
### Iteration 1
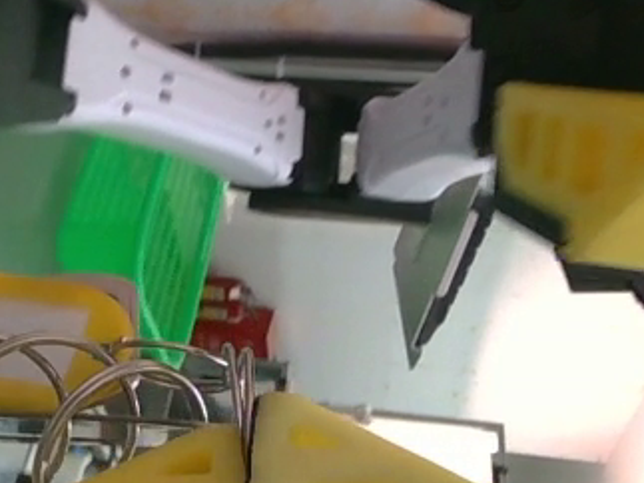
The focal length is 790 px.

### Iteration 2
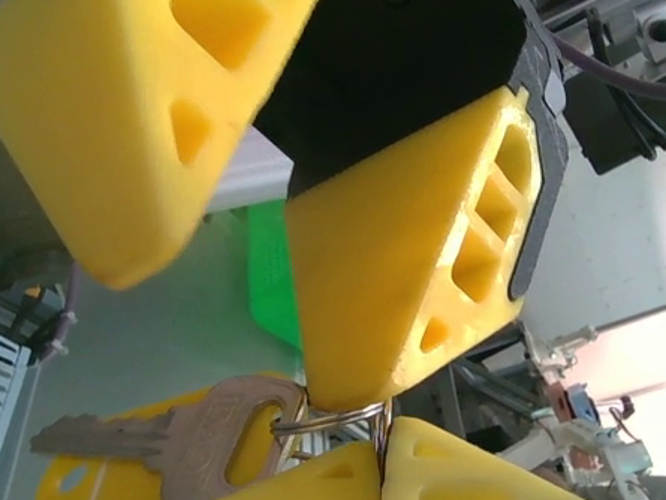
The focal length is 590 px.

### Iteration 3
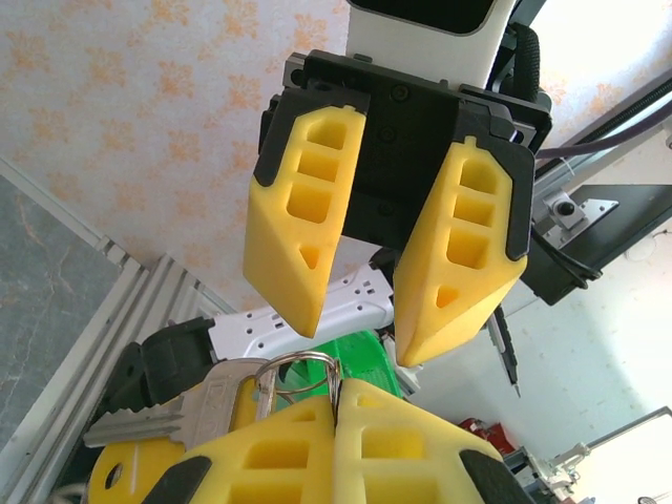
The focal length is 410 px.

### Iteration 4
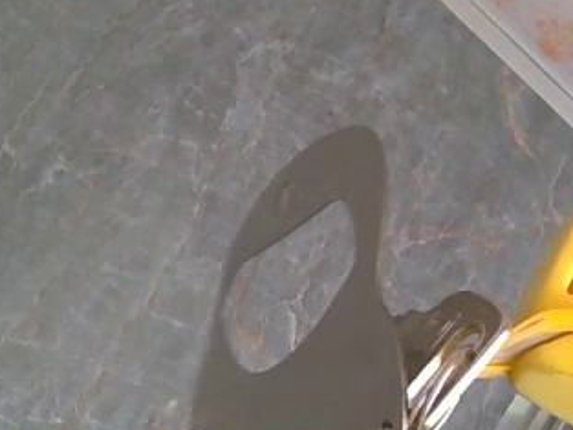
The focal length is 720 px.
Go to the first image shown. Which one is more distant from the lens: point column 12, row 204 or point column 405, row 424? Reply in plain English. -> point column 405, row 424
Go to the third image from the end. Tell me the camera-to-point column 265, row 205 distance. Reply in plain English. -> That's 0.812m.
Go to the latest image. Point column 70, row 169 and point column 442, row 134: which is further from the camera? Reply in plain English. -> Point column 442, row 134 lies farther out.
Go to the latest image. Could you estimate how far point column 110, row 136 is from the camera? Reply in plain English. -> Depth: 0.481m.
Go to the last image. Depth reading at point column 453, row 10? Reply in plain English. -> It's 0.639m away.
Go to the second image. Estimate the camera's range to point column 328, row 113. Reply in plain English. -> Roughly 0.141m from the viewpoint.
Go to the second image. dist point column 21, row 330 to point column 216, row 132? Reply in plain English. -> Looks like 0.473m.
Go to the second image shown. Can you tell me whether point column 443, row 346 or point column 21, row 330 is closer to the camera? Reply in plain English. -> Looks like point column 443, row 346.
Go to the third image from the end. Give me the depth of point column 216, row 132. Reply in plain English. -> Its depth is about 0.066m.
